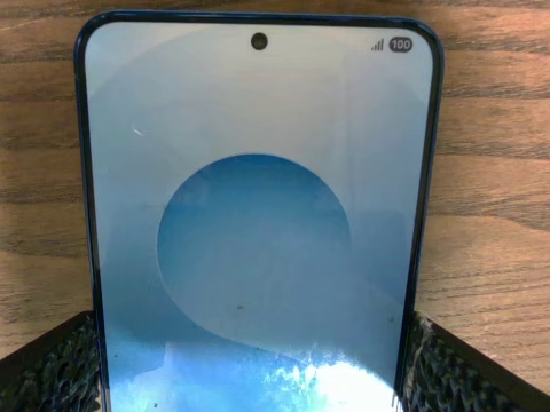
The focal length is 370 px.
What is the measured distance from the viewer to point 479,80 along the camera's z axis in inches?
3.43

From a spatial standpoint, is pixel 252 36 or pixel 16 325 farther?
pixel 16 325

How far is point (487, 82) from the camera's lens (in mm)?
87

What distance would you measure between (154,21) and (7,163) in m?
0.049

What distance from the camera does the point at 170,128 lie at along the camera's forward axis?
0.075 m

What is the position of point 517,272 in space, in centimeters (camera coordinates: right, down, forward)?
(6.3, 1.7, 9.8)

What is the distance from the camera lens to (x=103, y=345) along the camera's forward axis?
8.6cm

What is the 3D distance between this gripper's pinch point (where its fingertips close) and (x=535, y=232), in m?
0.076

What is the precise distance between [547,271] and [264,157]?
8.1 centimetres

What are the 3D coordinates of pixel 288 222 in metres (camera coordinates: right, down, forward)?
(0.003, 0.004, 0.081)

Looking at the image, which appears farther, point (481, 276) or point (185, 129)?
point (481, 276)

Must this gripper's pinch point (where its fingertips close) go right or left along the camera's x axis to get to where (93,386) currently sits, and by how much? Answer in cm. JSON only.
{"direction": "left", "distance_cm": 4.0}

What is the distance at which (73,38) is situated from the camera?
3.12 inches

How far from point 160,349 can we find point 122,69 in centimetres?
6.3

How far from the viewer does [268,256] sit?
0.083 m

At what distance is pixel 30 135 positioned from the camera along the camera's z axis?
83mm

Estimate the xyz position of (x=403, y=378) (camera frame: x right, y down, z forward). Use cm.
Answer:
(3.2, 4.3, 9.4)

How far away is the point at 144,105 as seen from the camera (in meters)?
0.073

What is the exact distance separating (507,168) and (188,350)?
88 mm

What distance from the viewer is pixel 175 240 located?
8.1cm

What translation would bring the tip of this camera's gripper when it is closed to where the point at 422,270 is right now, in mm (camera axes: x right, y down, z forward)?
(43, -17, 2)

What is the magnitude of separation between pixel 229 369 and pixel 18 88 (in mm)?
82

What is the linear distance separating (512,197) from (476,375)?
46 mm
